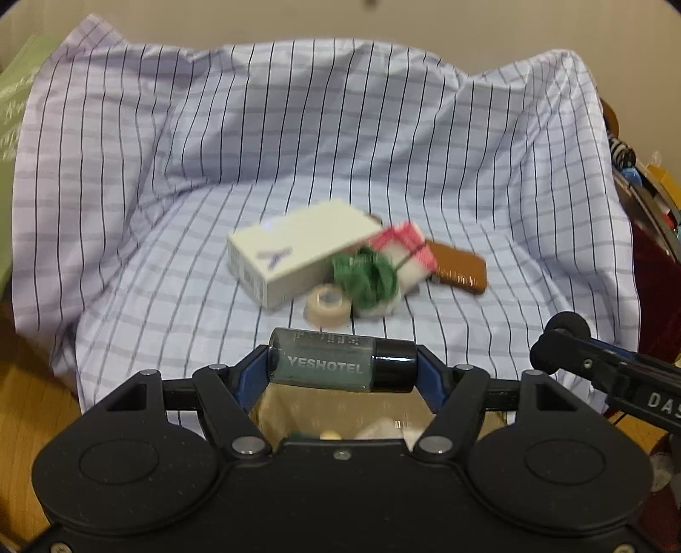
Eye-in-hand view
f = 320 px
How much depth separates the spot at pixel [387, 429] from the white box at [294, 251]?
a: 11.3 centimeters b: 5.8 centimeters
Answer:
b
How far does the white box at [294, 251] sit from the checked sheet at [341, 128]?
a: 29.7 centimeters b: 52.3 centimeters c: 9.6 centimeters d: 16.9 centimeters
Answer:
a
What distance is the checked sheet at [341, 128] from the camera at?
a: 24.9 centimeters b: 11.9 centimeters c: 110.0 centimeters d: 52.3 centimeters
Answer:
d
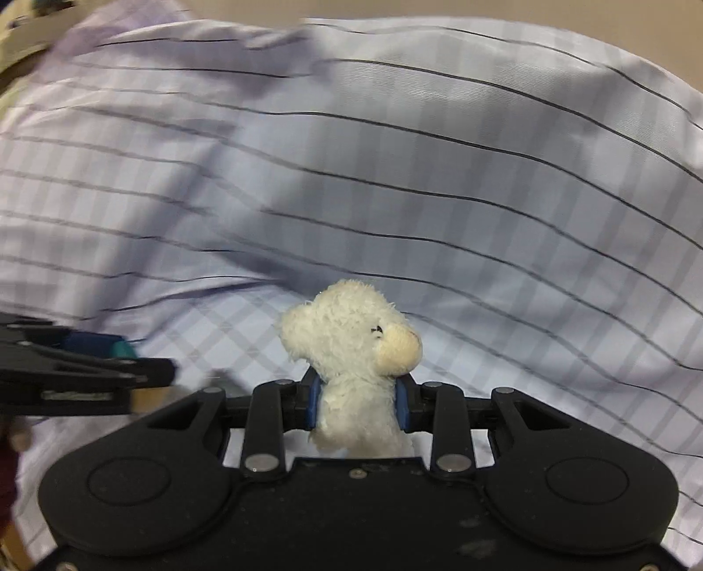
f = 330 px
How much depth separates the cream muzzle at [399, 350] from the spot at pixel [551, 296]?
a: 16.4 centimeters b: 6.5 centimeters c: 26.1 centimeters d: 10.4 centimeters
Answer:
b
How far does the spot at pixel [481, 403] sit from the cream muzzle at [399, 350]?
a: 1.6 centimeters b: 0.4 centimeters c: 0.8 centimeters d: 3.3 centimeters
Answer:
d
What distance is the spot at pixel [481, 403] from the camera at?
a: 8.6 centimeters b: 4.1 centimeters c: 1.9 centimeters
Answer:
a
